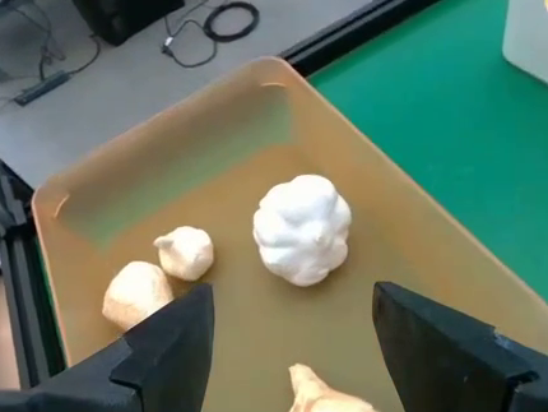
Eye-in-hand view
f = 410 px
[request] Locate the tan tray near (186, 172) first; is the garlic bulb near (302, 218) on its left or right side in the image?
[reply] Right.
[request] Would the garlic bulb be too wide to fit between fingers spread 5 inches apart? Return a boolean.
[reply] False
